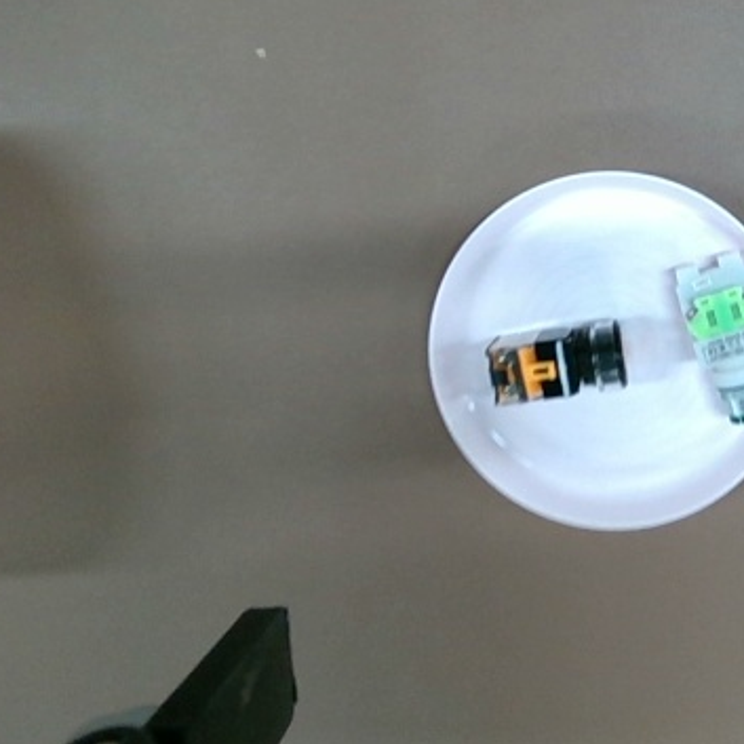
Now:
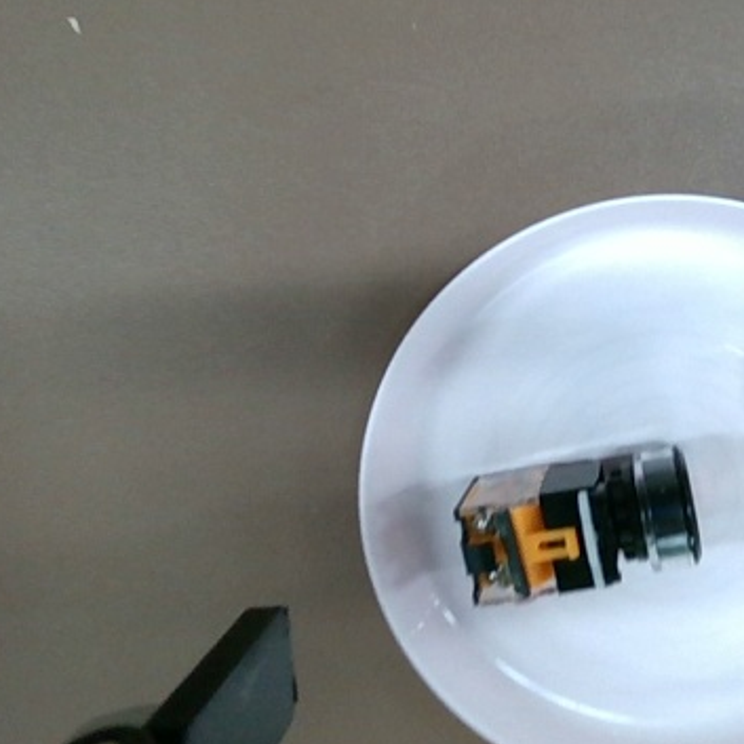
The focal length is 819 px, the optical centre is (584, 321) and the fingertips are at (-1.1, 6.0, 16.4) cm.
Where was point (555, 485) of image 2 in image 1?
[544, 338]
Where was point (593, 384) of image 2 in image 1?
[569, 283]
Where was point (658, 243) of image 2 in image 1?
[610, 199]
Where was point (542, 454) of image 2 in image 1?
[538, 324]
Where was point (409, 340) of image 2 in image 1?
[460, 253]
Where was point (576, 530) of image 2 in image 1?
[554, 362]
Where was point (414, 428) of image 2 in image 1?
[462, 306]
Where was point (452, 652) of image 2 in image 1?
[482, 436]
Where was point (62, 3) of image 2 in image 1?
[254, 36]
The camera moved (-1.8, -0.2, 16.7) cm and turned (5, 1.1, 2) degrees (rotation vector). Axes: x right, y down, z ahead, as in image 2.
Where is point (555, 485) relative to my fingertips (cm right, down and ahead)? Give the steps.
In image 1: (544, 338)
Lens distortion: small
With the camera's turn undone = (544, 338) rotated by (-5, -1.1, -2) degrees = (530, 412)
Parallax in y = 412 - 485 = -73 px
Pixels from centre = 412 - 321 = 91 px
Depth = (focal length · move down - pixels from centre · move ahead) / parallax = (819 · (-0.2) - 91 · 16.7) / (-73) = (-163.8 - 1519.7) / (-73) = -1683.5 / (-73) = 23.1 cm
Right of the camera = (x - centre x) · depth / focal length = (555 - 584) · 23.1 / 819 = -0.8 cm
Down from the camera = (y - centre y) · depth / focal length = (485 - 321) · 23.1 / 819 = 4.6 cm
From the fingertips = (right, down, depth) - fingertips = (-0.8, 4.6, 23.1) - (-1.1, 6.0, 16.4) = (0.3, -1.4, 6.7) cm
If I closed now, would that point be between the fingertips? no
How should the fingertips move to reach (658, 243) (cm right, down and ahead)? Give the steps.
In image 1: (610, 199)
Lens distortion: small
With the camera's turn undone = (610, 199) rotated by (-5, -1.1, -2) degrees = (591, 271)
Parallax in x = 591 - 658 = -67 px
Pixels from centre = 591 - 584 = 7 px
Depth = (focal length · move right - pixels from centre · move ahead) / parallax = (819 · (-1.8) - 7 · 16.7) / (-67) = (-1474.2 - 116.9) / (-67) = -1591.1 / (-67) = 23.7 cm
Right of the camera = (x - centre x) · depth / focal length = (658 - 584) · 23.7 / 819 = 2.1 cm
Down from the camera = (y - centre y) · depth / focal length = (243 - 321) · 23.7 / 819 = -2.3 cm
From the fingertips = (right, down, depth) - fingertips = (2.1, -2.3, 23.7) - (-1.1, 6.0, 16.4) = (3.2, -8.3, 7.3) cm
If I closed now, would that point be between the fingertips? no
